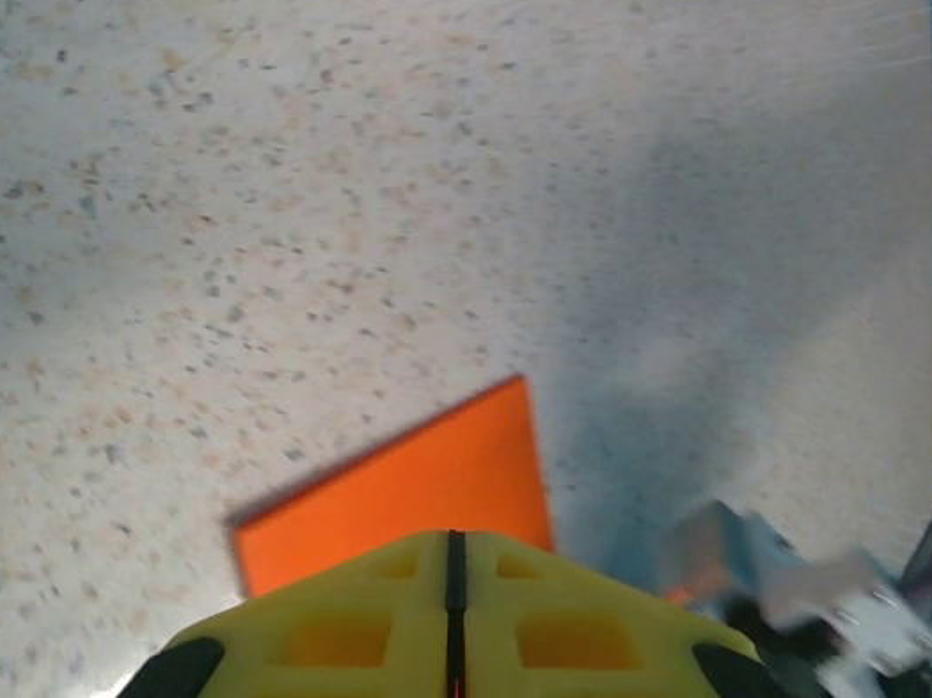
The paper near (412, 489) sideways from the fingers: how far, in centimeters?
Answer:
1.2 left
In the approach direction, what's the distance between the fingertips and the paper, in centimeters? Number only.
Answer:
7.5
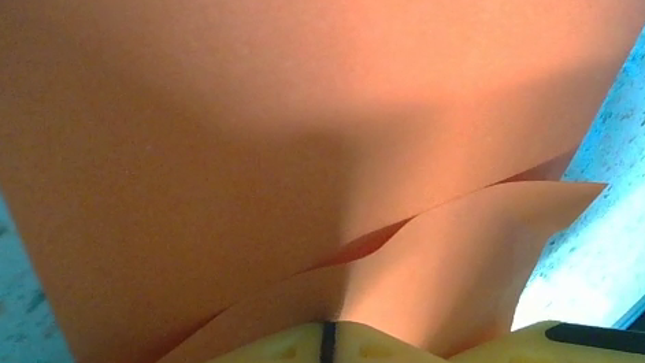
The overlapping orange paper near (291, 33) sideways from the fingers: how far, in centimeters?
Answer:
0.4 left
